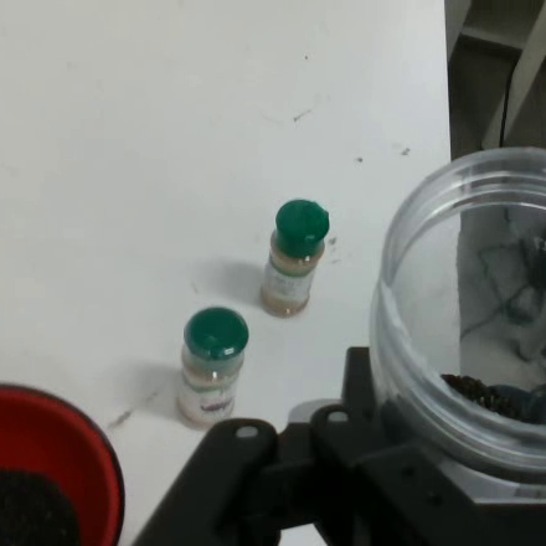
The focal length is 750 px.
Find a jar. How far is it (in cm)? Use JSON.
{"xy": [215, 334], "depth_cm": 43.7}
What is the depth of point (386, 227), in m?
0.640
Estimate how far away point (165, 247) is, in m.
0.582
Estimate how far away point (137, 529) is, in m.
0.472
